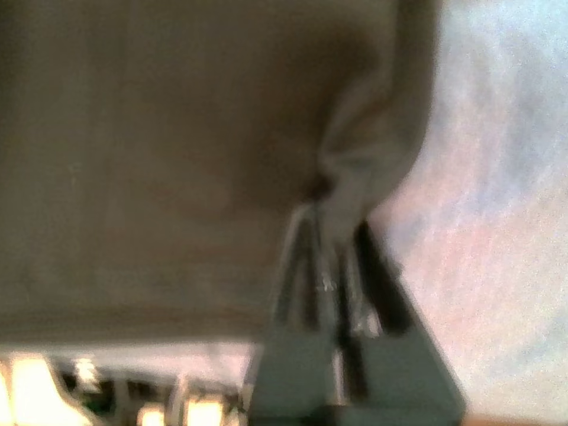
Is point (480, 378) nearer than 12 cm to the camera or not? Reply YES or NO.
NO
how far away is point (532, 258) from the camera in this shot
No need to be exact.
The depth is 0.12 m.
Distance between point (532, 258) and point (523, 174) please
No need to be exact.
Roughly 0.03 m.
